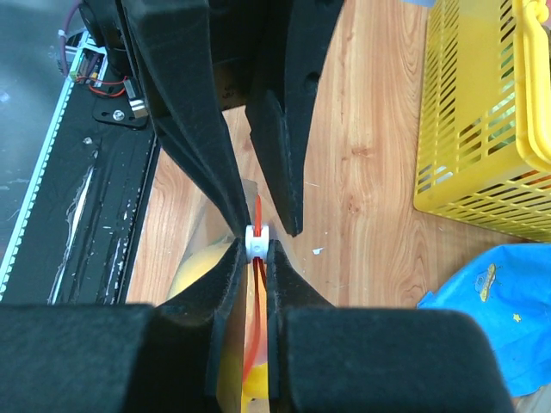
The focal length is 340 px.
- In terms of depth, which comes first from the camera: the point at (329, 152) or the point at (298, 29)?
- It's the point at (298, 29).
- Can you tell how far the point at (497, 28) is from the camera? Roughly is fine.
- The point at (497, 28) sits about 14 in away.
- How far from the camera would you say the point at (220, 172) is? Roughly is fine.
- 6 in, roughly.
- Which one is less deep in the scene, the point at (523, 15) or the point at (154, 364)?
- That's the point at (154, 364).
- In the actual world, the point at (298, 29) is how far from the point at (329, 152)? Roughly is fine.
- It comes to 15 in.
- Estimate how far the point at (220, 172) lies from the point at (85, 223) in the physical scene. Roughly is fine.
- approx 13 in
